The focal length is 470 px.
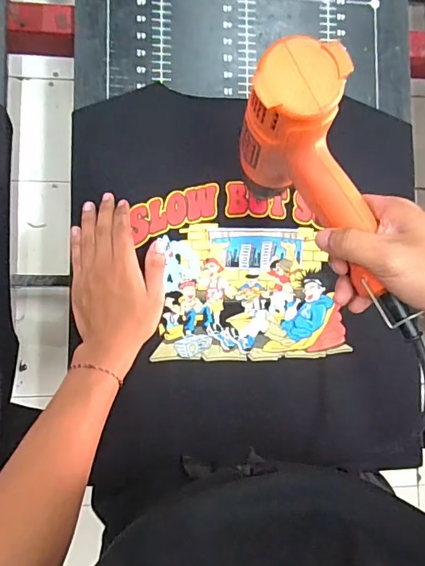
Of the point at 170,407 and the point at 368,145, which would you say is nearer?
the point at 170,407

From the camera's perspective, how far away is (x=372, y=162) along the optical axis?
1.923ft

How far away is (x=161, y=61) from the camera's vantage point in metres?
0.54

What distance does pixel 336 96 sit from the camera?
1.004 ft

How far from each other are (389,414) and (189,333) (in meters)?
0.25

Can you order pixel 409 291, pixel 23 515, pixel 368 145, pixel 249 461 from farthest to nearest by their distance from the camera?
pixel 368 145 → pixel 249 461 → pixel 23 515 → pixel 409 291

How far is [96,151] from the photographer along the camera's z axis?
0.53 metres

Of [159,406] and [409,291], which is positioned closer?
[409,291]

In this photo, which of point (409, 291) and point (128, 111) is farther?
point (128, 111)

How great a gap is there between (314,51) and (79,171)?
1.013 ft

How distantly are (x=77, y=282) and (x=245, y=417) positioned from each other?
235 millimetres

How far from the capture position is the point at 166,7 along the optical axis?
0.54 m

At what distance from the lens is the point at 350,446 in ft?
1.72

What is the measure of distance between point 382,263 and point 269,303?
24.6 cm

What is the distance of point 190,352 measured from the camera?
20.56 inches

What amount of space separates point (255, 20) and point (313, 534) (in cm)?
54.0

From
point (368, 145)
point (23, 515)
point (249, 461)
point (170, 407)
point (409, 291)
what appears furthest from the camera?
point (368, 145)

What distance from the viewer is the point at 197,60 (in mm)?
543

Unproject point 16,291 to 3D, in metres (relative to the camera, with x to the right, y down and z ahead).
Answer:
(-0.568, 0.024, 1.375)

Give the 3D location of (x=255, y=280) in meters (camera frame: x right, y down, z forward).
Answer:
(0.050, -0.002, 0.532)

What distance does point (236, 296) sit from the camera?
52.9 centimetres

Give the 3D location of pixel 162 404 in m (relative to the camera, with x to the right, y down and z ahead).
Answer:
(-0.055, 0.136, 0.522)

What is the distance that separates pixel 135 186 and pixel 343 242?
0.30 metres
